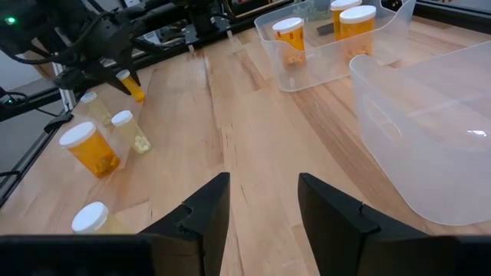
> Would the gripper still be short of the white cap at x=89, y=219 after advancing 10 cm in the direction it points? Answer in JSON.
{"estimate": false}
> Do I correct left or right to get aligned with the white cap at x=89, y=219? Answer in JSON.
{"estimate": "left"}
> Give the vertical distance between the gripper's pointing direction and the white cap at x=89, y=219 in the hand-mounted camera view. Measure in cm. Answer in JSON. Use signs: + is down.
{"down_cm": 7.1}
